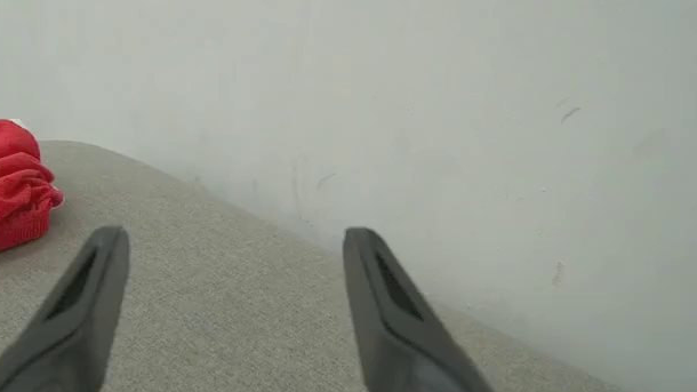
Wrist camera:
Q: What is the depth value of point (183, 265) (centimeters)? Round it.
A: About 38 centimeters.
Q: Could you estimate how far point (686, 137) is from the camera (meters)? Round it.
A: 0.40 meters from the camera.
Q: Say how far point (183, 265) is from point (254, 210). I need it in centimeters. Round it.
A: It's about 27 centimeters.
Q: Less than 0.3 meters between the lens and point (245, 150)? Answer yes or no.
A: no
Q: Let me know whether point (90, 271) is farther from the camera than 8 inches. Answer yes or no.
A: no
